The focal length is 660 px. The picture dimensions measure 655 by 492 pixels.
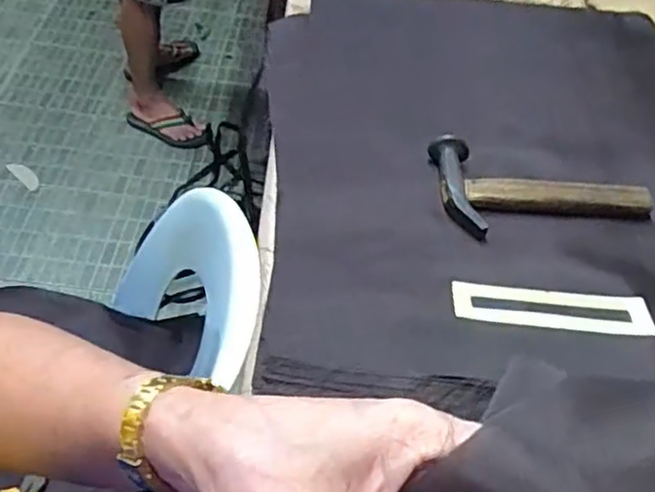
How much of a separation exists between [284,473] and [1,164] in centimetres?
180.4

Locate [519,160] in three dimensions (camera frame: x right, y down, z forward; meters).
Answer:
(0.195, -0.087, 0.671)

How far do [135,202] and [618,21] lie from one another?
1.27 metres

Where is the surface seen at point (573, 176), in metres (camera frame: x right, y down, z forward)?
(0.249, -0.070, 0.669)

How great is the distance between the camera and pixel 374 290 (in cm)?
55.4

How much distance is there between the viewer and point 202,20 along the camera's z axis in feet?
8.04

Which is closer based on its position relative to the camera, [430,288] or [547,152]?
[430,288]

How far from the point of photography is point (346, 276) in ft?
1.83

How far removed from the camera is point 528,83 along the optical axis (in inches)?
31.40

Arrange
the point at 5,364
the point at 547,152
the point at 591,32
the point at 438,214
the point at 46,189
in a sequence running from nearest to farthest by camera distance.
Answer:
the point at 5,364
the point at 438,214
the point at 547,152
the point at 591,32
the point at 46,189

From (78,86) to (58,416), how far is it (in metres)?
1.99

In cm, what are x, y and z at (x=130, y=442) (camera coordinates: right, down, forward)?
(-7.8, 7.8, 25.8)

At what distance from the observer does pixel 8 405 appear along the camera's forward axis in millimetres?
313

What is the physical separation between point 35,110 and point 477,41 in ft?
5.11

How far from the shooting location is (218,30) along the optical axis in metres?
2.42

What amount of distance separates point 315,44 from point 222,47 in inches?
59.45

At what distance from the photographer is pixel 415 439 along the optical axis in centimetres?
21.7

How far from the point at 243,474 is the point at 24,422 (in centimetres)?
14.6

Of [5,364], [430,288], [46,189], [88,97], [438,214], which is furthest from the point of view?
[88,97]

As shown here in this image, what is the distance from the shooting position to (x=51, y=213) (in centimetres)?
169.3

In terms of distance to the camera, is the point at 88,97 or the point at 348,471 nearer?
the point at 348,471

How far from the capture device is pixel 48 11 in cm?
232.2

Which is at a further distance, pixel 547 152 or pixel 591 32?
pixel 591 32
